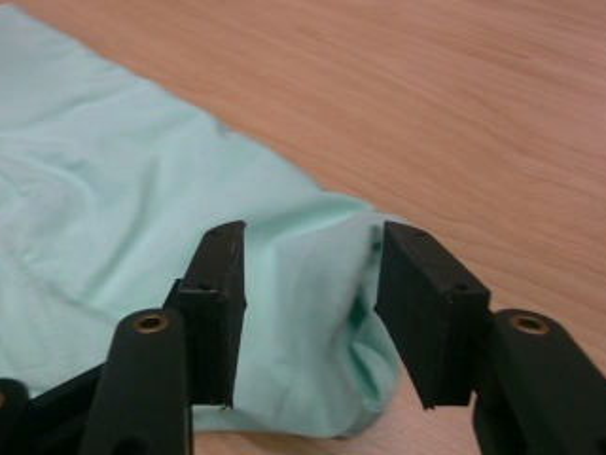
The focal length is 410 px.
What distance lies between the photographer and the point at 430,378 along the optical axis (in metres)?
0.076

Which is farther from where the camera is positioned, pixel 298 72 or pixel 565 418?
pixel 298 72

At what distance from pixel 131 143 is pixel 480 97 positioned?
0.661 feet

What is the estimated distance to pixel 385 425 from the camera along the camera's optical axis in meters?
0.149

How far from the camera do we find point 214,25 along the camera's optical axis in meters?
0.276

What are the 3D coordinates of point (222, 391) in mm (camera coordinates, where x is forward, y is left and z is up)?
(74, 15, -30)

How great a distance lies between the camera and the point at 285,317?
163 millimetres

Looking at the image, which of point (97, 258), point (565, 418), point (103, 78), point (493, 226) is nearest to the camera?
point (565, 418)

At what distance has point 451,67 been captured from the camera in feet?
0.869

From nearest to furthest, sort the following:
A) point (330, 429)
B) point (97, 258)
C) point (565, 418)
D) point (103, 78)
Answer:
point (565, 418)
point (330, 429)
point (97, 258)
point (103, 78)

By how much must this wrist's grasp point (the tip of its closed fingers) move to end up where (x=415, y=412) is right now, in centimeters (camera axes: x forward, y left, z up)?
(4.0, -3.9, -5.9)

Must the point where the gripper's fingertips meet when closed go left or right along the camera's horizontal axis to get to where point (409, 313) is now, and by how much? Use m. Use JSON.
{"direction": "right", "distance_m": 0.020}

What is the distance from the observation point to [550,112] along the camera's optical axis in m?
0.247

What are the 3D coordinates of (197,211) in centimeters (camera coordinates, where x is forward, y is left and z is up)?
(19.0, 4.9, 0.8)

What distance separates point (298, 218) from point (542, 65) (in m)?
0.201

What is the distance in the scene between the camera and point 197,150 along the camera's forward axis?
210 mm

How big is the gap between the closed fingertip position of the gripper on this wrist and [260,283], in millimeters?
66

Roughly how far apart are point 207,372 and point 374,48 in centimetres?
25.2

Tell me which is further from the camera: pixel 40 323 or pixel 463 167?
pixel 463 167

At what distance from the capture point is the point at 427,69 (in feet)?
0.859

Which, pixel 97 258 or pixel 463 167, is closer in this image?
pixel 97 258

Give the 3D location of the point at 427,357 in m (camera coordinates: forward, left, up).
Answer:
(0.078, -0.023, -0.024)

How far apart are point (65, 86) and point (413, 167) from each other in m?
0.204

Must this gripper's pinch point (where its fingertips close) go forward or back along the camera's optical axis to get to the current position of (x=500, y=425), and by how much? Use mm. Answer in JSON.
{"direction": "back", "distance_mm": 47}

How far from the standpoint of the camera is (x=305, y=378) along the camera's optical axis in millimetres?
148

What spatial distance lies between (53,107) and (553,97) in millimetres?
292

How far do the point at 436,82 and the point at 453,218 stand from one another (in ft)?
0.332
